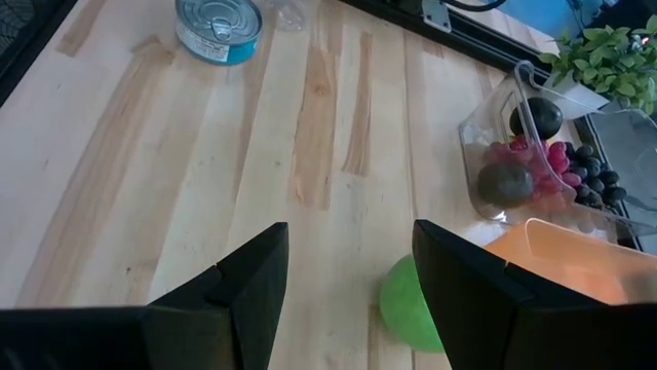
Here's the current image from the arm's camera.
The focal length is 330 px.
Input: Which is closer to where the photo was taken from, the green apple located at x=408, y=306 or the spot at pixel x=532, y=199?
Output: the green apple located at x=408, y=306
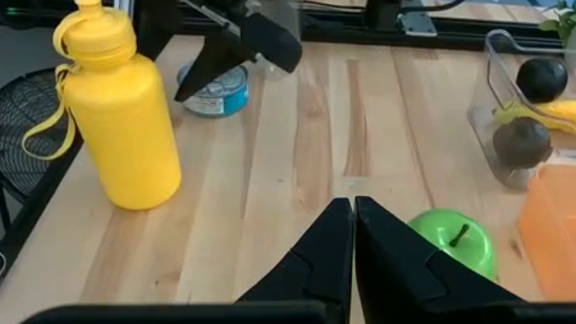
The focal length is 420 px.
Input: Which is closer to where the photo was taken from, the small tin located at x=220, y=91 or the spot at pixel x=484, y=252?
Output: the spot at pixel x=484, y=252
